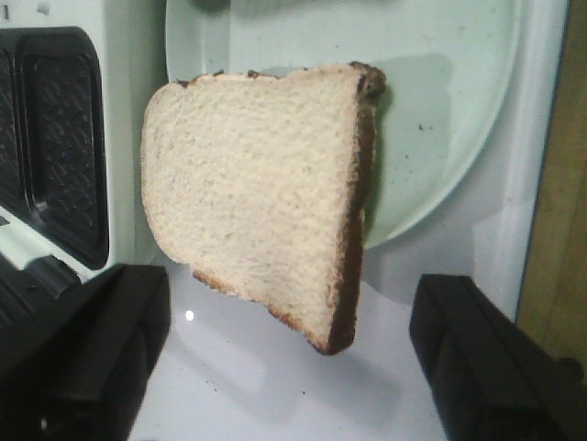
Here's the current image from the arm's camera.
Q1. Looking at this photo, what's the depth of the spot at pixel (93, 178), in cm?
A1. 27.2 centimetres

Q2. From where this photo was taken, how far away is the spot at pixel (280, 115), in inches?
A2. 7.4 inches

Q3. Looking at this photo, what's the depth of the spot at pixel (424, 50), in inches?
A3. 6.9 inches

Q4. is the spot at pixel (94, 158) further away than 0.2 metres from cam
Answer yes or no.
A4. Yes

